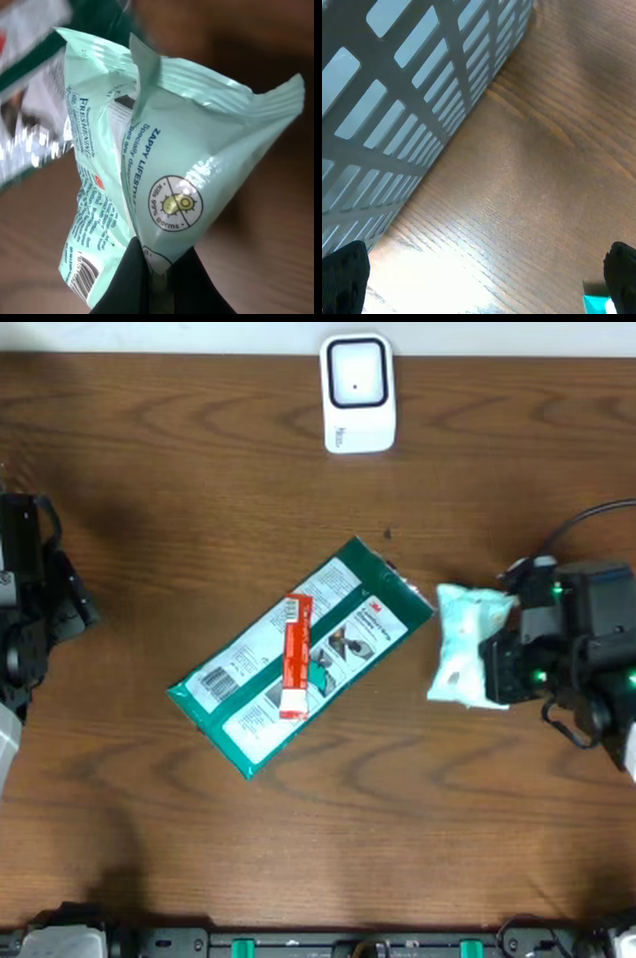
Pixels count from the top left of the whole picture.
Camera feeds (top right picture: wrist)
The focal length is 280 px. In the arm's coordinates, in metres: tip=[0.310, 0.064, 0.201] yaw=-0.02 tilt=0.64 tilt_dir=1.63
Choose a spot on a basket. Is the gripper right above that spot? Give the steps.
Basket: pixel (334, 113)
Spot straight below the gripper: (492, 226)
Offset right in the image ~ -0.054 m
Offset up in the image ~ 0.050 m
Image right, in the arm's axes = (cos(yaw), sin(yaw)) = (cos(-0.02), sin(-0.02)) = (1.000, -0.020)
Image up, in the arm's axes = (-sin(yaw), cos(yaw)) = (0.020, 1.000)
Move = offset right * image right + offset up * image up = -0.054 * (1.000, -0.020) + 0.050 * (0.020, 1.000) = (-0.053, 0.051) m
Goal = tip + move = (0.310, 0.064) + (-0.053, 0.051) = (0.257, 0.115) m
Distance to move = sqrt((-0.053)**2 + 0.051**2) = 0.074 m
Lined up (within 0.02 m)? 0.074 >= 0.02, so no
